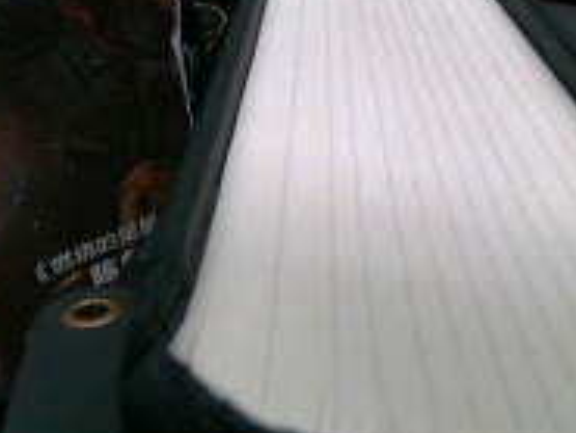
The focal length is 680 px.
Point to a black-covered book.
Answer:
(409, 194)

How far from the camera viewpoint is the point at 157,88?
0.169m

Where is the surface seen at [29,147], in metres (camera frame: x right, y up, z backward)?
(-0.058, 0.016, -0.154)

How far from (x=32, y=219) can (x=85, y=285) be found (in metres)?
0.028

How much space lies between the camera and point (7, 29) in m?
0.140

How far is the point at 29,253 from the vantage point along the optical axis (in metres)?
0.165

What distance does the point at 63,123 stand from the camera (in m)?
0.157

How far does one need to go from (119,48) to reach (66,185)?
0.035 m

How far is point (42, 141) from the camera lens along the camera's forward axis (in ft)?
0.509

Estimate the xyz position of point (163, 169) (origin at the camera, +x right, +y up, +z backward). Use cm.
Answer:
(-3.3, 1.3, -18.1)

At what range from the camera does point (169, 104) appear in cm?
17.4

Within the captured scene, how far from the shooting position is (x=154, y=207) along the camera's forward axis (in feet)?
0.608

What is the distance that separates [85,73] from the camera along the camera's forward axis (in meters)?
0.155
